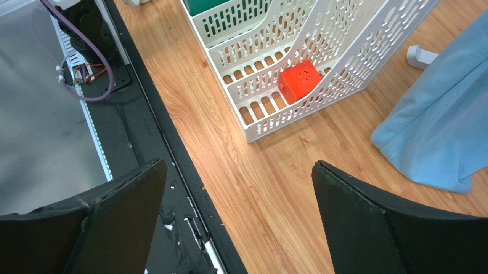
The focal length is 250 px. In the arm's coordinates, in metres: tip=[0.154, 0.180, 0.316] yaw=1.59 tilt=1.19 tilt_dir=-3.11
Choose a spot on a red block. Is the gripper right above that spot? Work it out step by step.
Red block: at (300, 78)
Spot straight below the gripper: (251, 197)
Offset right in the picture ~ 0.093 m
Offset up in the picture ~ 0.197 m
Picture right, in the arm's axes = (cos(yaw), sin(yaw)) = (cos(1.59), sin(1.59)) = (-0.019, 1.000)
Picture up, in the arm's axes = (-sin(yaw), cos(yaw)) = (-1.000, -0.019)
Move = offset right * picture right + offset up * picture up = 0.093 * (-0.019, 1.000) + 0.197 * (-1.000, -0.019) = (-0.199, 0.089) m
Target = tip + move = (0.154, 0.180) + (-0.199, 0.089) = (-0.045, 0.269) m
Length of the move = sqrt((-0.199)**2 + 0.089**2) = 0.218 m
Lined up (within 0.02 m)? 0.218 >= 0.02, so no
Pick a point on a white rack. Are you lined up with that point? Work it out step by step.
White rack: at (260, 35)
Spot straight below the gripper: (251, 197)
Offset right in the picture ~ 0.025 m
Offset up in the picture ~ 0.291 m
Picture right, in the arm's axes = (cos(yaw), sin(yaw)) = (cos(1.59), sin(1.59)) = (-0.019, 1.000)
Picture up, in the arm's axes = (-sin(yaw), cos(yaw)) = (-1.000, -0.019)
Move = offset right * picture right + offset up * picture up = 0.025 * (-0.019, 1.000) + 0.291 * (-1.000, -0.019) = (-0.291, 0.019) m
Target = tip + move = (0.154, 0.180) + (-0.291, 0.019) = (-0.137, 0.199) m
Length of the move = sqrt((-0.291)**2 + 0.019**2) = 0.292 m
Lined up (within 0.02 m)? 0.292 >= 0.02, so no
